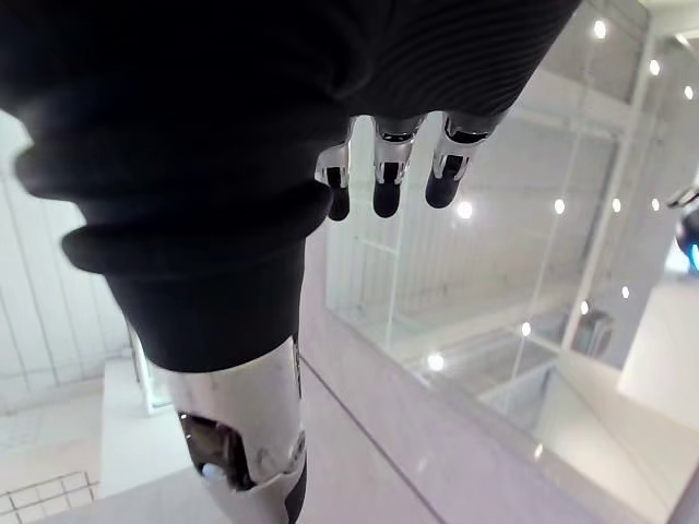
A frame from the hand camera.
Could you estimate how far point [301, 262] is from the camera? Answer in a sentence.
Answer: Looking through the camera, point [301, 262] is about 68 millimeters away.
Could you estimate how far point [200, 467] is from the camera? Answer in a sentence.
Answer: Looking through the camera, point [200, 467] is about 69 millimeters away.
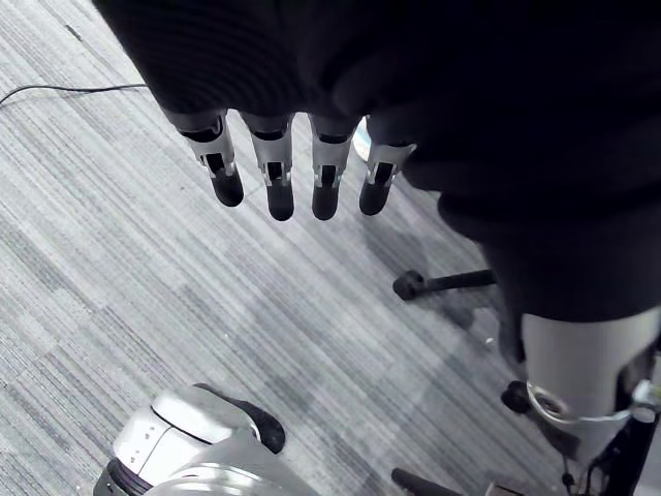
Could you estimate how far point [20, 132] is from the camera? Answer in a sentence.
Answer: Looking through the camera, point [20, 132] is about 568 millimeters away.
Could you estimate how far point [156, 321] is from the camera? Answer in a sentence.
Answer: Looking through the camera, point [156, 321] is about 539 millimeters away.
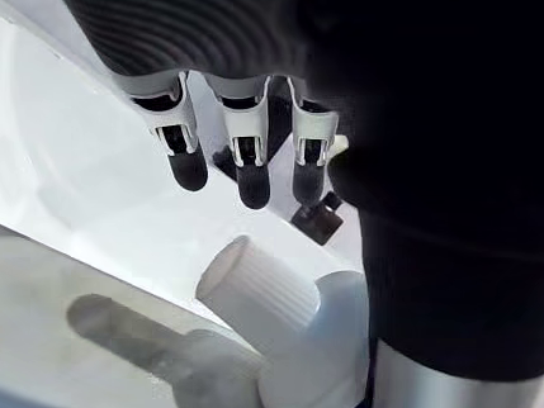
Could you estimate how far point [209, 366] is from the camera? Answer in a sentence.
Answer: Looking through the camera, point [209, 366] is about 124 millimeters away.
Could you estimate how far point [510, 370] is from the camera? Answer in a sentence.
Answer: Looking through the camera, point [510, 370] is about 54 millimeters away.
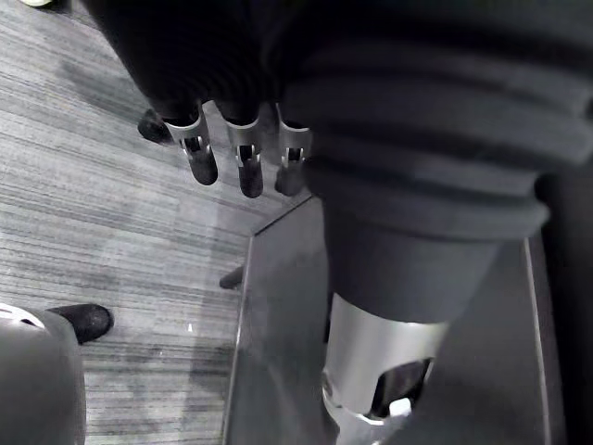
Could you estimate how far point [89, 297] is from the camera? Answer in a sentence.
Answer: Looking through the camera, point [89, 297] is about 495 millimeters away.
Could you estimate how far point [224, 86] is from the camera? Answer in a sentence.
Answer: Looking through the camera, point [224, 86] is about 64 millimeters away.
